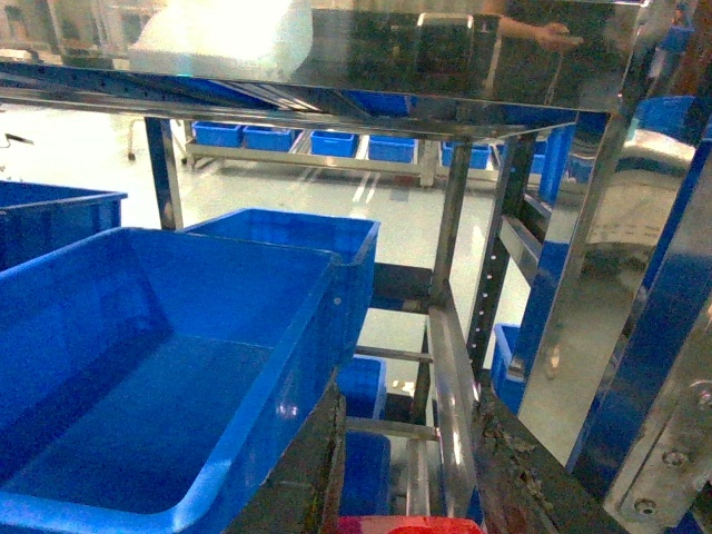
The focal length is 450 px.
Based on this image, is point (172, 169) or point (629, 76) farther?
point (172, 169)

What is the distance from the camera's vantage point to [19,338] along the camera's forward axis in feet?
1.550

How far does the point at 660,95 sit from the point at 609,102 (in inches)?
0.64

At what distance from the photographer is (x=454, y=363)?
2.273 ft

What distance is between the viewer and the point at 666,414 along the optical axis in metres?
0.272

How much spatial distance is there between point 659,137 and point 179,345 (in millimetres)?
627

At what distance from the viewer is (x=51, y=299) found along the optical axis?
0.508 metres

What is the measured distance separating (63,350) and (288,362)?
348 mm

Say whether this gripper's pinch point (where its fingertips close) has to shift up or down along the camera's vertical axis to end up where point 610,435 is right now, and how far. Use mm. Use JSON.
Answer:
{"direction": "down", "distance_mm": 85}

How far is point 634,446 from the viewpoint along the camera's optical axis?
0.289m

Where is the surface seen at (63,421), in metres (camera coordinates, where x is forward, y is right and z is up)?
(0.491, -0.327, -0.152)

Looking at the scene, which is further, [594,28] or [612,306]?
[612,306]

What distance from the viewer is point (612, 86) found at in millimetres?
154

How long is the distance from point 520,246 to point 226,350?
0.481m

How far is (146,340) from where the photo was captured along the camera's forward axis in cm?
64.9

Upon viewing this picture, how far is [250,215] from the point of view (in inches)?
39.70

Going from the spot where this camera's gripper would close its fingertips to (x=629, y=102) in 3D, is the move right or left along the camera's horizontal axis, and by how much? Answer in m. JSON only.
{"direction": "right", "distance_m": 0.087}

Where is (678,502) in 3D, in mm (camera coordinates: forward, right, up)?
(307, 220, -151)

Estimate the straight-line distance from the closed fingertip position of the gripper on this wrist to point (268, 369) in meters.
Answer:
0.255

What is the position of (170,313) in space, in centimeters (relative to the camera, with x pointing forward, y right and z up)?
(66.3, -28.3, -4.5)

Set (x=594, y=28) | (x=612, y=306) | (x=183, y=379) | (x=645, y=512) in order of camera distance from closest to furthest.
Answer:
(x=594, y=28) → (x=612, y=306) → (x=645, y=512) → (x=183, y=379)

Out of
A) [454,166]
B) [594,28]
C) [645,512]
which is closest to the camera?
[594,28]

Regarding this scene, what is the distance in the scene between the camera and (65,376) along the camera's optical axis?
21.41 inches

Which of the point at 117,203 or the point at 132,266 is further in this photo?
the point at 117,203

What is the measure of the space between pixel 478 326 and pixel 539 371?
2.709 feet

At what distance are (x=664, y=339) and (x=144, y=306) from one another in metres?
0.640

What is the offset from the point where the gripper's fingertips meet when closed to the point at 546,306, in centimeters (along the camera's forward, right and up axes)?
(11.3, 8.1, 1.1)
